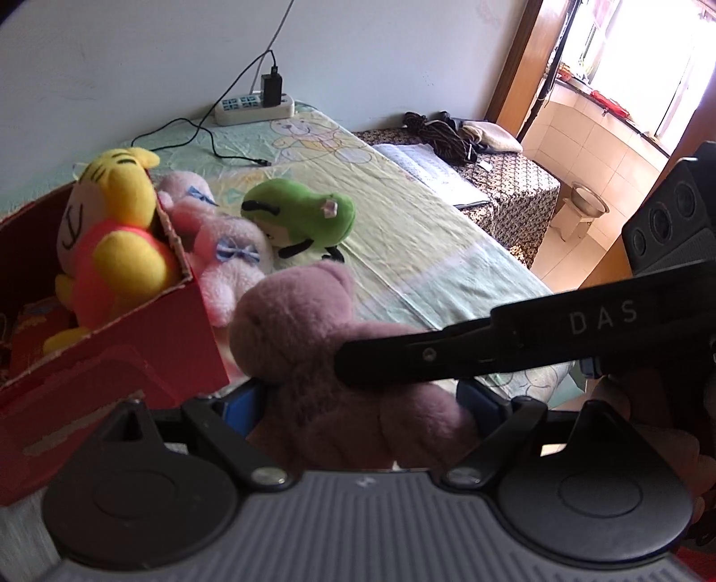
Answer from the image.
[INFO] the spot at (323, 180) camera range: 49 cm
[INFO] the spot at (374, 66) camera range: 77 cm
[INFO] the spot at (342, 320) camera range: 13 cm
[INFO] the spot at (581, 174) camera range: 208 cm
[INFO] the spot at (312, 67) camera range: 67 cm
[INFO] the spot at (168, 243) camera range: 19 cm
